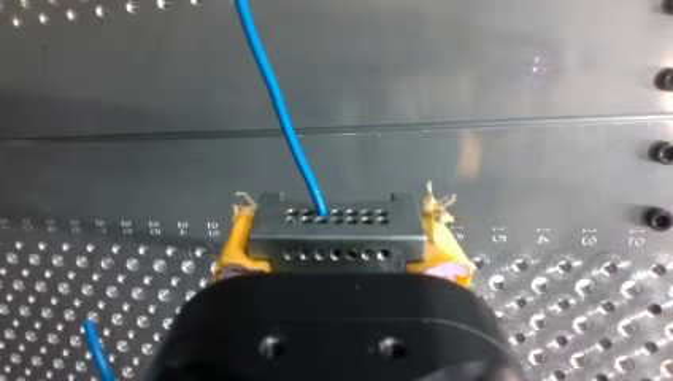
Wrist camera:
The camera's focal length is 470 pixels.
A straight line from the grey connector at (x=334, y=226) to the perforated table at (x=492, y=78) would be 139 mm long.
From the viewpoint of this photo, the perforated table at (x=492, y=78) is 221 mm away.
Looking through the camera, the grey connector at (x=334, y=226) is about 120 mm away.
The spot at (x=292, y=167) and the spot at (x=113, y=348) are 193 mm apart.
Relative to the camera, the spot at (x=175, y=245) is deeper than the spot at (x=445, y=146) by 62 mm.
